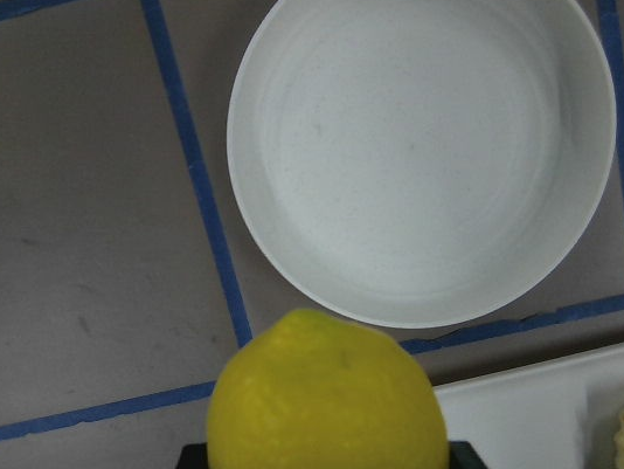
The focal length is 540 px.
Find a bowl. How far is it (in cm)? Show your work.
Position in the image: (421, 137)
Endpoints: (228, 160), (611, 160)
Size in pixels = 611 − 228 = 383 px
Physical size ≈ 19.6 cm
Distance from the camera = focal length × physical size / size in pixels = 540 × 19.6 / 383 = 27.6 cm
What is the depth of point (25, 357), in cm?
33.7
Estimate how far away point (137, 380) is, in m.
0.339
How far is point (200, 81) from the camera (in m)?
0.297
